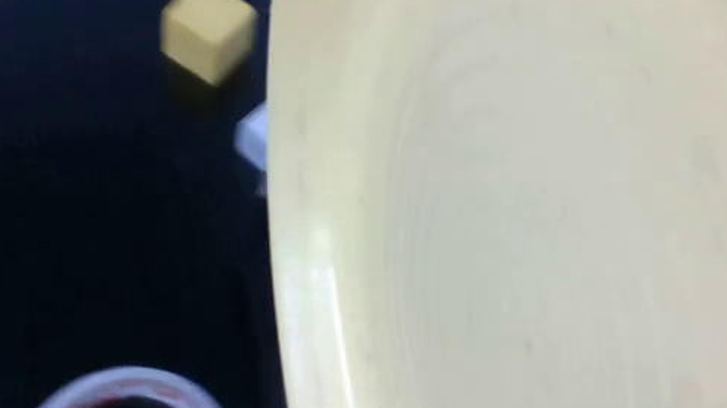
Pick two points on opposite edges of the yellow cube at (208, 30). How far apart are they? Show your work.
Physical size ≈ 5.3 cm
Edge pixels: (167, 4), (245, 54)
Size in pixels = √((245 − 167)² + (54 − 4)²) = 93 px
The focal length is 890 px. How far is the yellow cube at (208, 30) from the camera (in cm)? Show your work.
Distance from the camera = focal length × physical size / size in pixels = 890 × 5.3 / 93 = 50.7 cm
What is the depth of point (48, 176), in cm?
46.7
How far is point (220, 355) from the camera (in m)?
0.440
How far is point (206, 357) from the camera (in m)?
0.439
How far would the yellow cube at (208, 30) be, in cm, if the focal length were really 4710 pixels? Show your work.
Distance from the camera = focal length × physical size / size in pixels = 4710 × 5.3 / 93 = 268.4 cm
